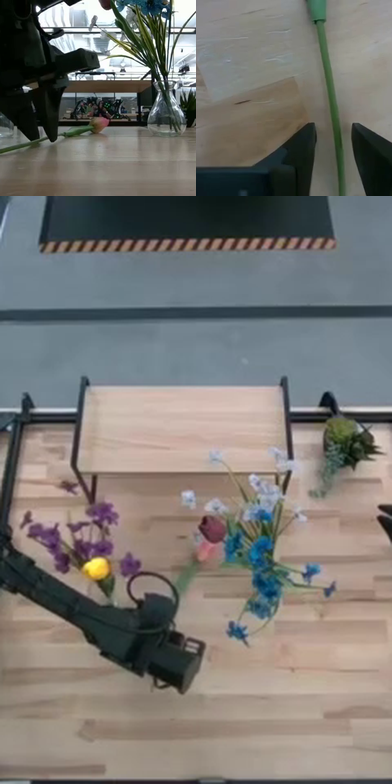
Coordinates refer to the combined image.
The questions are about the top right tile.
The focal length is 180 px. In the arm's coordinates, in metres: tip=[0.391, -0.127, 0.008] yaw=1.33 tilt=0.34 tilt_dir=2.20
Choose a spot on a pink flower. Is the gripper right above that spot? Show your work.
Pink flower: pixel (330, 98)
Where the gripper would land: (333, 130)
Gap right in the picture ≈ -0.003 m
Gap up in the picture ≈ 0.021 m
Picture right, in the arm's axes = (cos(yaw), sin(yaw)) = (cos(1.33), sin(1.33)) = (0.238, 0.971)
Picture up, in the arm's axes = (-sin(yaw), cos(yaw)) = (-0.971, 0.238)
Move = gap right × picture right + gap up × picture up = -0.003 × (0.238, 0.971) + 0.021 × (-0.971, 0.238) = (-0.021, 0.002) m
New position = tip + move = (0.391, -0.127) + (-0.021, 0.002) = (0.370, -0.125) m
Distance to move = √((-0.021)² + 0.002²) = 0.021 m
Lined up (within 0.02 m)? 0.021 ≥ 0.02, so no
